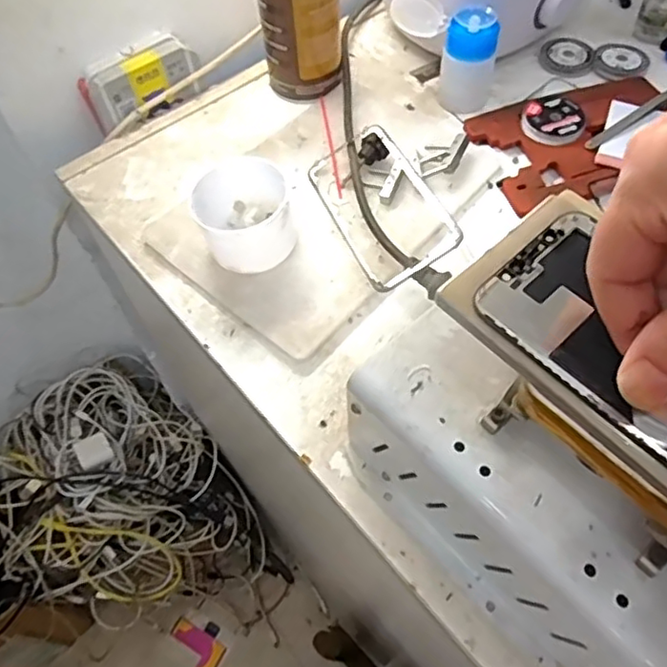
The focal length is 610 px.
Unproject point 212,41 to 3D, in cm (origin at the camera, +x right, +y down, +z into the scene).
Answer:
(-10.8, -26.1, 53.5)

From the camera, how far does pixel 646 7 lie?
0.53 m

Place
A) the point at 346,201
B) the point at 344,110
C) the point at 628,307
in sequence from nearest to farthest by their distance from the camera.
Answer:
the point at 628,307 → the point at 346,201 → the point at 344,110

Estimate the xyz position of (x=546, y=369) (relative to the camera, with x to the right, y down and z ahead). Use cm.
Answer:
(7.7, 1.3, 21.9)

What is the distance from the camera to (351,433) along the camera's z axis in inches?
14.41

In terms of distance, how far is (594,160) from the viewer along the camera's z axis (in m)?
0.46

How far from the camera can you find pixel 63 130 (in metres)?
0.52

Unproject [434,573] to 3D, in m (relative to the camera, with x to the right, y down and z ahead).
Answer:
(0.054, 0.127, 0.328)

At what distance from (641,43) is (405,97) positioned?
228mm

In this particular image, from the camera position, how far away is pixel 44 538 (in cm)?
82.4

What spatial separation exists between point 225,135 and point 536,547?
0.40 metres

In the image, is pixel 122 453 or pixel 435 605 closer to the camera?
pixel 435 605

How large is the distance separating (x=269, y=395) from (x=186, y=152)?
0.768 feet

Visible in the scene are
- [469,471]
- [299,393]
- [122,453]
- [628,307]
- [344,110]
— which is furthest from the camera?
[122,453]

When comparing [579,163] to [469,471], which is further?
[579,163]

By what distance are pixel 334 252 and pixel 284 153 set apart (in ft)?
0.36

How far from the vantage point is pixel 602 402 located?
21.1 centimetres

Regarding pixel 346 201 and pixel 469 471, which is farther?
pixel 346 201

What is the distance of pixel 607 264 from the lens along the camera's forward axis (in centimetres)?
19.8

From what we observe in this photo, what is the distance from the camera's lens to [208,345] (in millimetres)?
406

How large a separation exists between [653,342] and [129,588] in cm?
85.8

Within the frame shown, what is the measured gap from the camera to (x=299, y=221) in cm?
44.8

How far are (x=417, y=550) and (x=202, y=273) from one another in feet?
0.76
